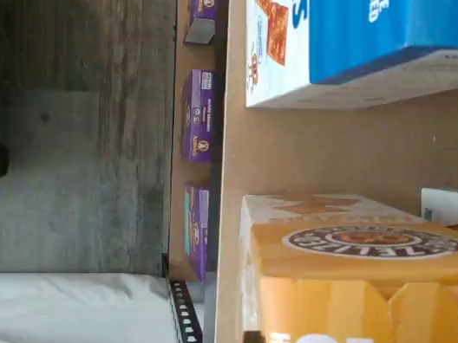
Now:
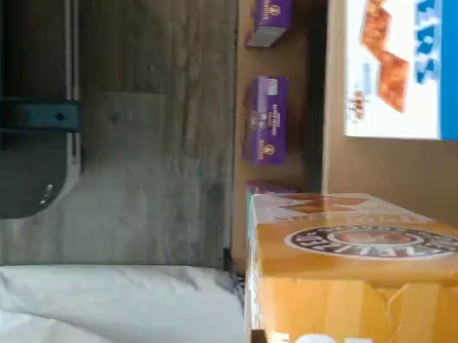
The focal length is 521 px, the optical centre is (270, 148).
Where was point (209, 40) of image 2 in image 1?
[148, 37]
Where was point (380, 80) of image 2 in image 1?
[268, 35]
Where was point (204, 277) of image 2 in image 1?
[139, 285]
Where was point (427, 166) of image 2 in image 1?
[334, 141]
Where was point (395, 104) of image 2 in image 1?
[279, 57]
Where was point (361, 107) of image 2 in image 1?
[256, 71]
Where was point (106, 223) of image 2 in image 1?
[34, 229]
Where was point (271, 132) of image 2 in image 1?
[205, 128]
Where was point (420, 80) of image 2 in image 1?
[296, 24]
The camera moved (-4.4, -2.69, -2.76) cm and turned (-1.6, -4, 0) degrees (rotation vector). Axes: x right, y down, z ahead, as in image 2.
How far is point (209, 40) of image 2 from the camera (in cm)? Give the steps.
Same point in image 1: (148, 37)
Lens distortion: small
With the camera's turn undone = (148, 37) rotated by (1.6, 4, 0) degrees = (185, 23)
Parallax in x = 185 - 209 = -24 px
Pixels from centre = 185 - 270 = -85 px
Depth = (focal length * move right - pixels from centre * move ahead) / parallax = (521 * (-4.4) - (-85) * (-2.76)) / (-24) = (-2292.4 - 234.6) / (-24) = -2527 / (-24) = 105.3 cm
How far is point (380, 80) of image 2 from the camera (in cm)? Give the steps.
Same point in image 1: (268, 35)
Lens distortion: small
With the camera's turn undone = (268, 35) rotated by (1.6, 4, 0) degrees = (305, 19)
Parallax in x = 305 - 380 = -75 px
Pixels from centre = 305 - 270 = 35 px
Depth = (focal length * move right - pixels from centre * move ahead) / parallax = (521 * (-4.4) - 35 * (-2.76)) / (-75) = (-2292.4 - (-96.6)) / (-75) = -2195.8 / (-75) = 29.3 cm
